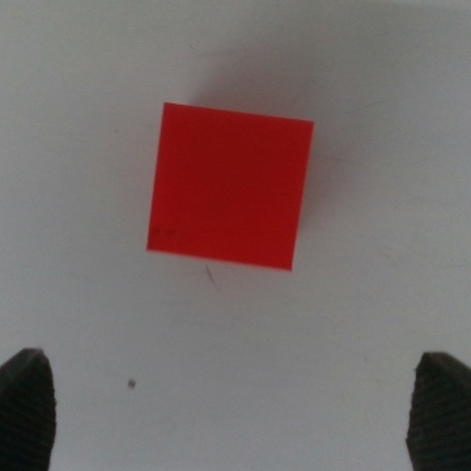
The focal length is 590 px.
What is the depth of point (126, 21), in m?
0.24
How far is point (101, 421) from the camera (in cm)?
25.7
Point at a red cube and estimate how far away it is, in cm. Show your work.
Pixel: (233, 155)
Endpoints: (156, 174), (301, 196)
Apparent span = sqrt((301 - 156)^2 + (196 - 174)^2) = 147 px
Physical span: about 4.7 cm
Depth = focal length * physical span / apparent span = 590 * 4.7 / 147 = 18.9 cm
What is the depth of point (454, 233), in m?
0.23
